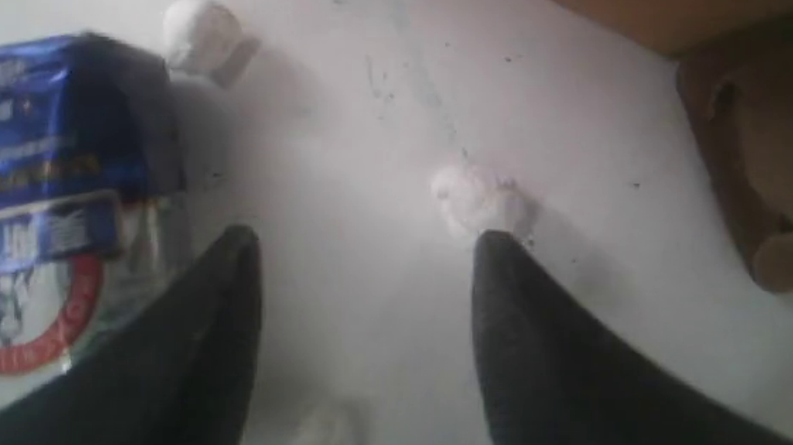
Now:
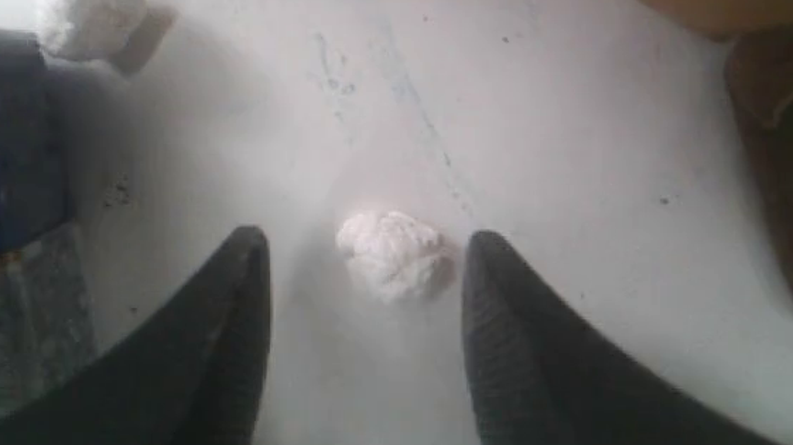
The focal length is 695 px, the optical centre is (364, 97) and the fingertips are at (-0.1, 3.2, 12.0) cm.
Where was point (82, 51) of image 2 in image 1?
[196, 66]
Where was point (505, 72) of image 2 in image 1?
[509, 84]
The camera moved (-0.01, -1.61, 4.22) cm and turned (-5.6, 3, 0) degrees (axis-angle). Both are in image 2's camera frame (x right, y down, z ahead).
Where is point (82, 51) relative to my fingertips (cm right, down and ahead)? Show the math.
Same point in image 1: (196, 66)
Lens distortion: small
With the camera's turn undone = (196, 66) rotated by (5.6, -3, 0) degrees = (155, -4)
Disparity in x = 155 - 82 = 73 px
Pixels from centre = 155 - 364 = -209 px
Depth = (focal length × move right - pixels from centre × move ahead) / disparity = (695 × (-0.01) - (-209) × 4.22) / 73 = (-6.95 - (-881.98)) / 73 = 875.03 / 73 = 12.0 cm
Right of the camera = (x - centre x) × depth / focal length = (82 - 364) × 12.0 / 695 = -4.9 cm
Down from the camera = (y - centre y) × depth / focal length = (51 - 97) × 12.0 / 695 = -0.8 cm
Offset = (right, down, depth) - fingertips = (-4.9, -0.8, 12.0) - (-0.1, 3.2, 12.0) = (-4.8, -4.0, 0.0) cm
If I closed now, would that point be between the fingertips? no
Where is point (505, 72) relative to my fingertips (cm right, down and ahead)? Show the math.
Same point in image 1: (509, 84)
Lens distortion: small
With the camera's turn undone = (509, 84) rotated by (5.6, -3, 0) degrees = (472, 16)
Disparity in y = 16 - 72 = -56 px
Pixels from centre = 16 - 97 = -81 px
Depth = (focal length × move down - pixels from centre × move ahead) / disparity = (695 × (-1.61) - (-81) × 4.22) / (-56) = (-1118.95 - (-341.82)) / (-56) = -777.13 / (-56) = 13.9 cm
Right of the camera = (x - centre x) × depth / focal length = (505 - 364) × 13.9 / 695 = 2.8 cm
Down from the camera = (y - centre y) × depth / focal length = (72 - 97) × 13.9 / 695 = -0.5 cm
Offset = (right, down, depth) - fingertips = (2.8, -0.5, 13.9) - (-0.1, 3.2, 12.0) = (2.9, -3.7, 1.9) cm
If I closed now, would that point be between the fingertips? no
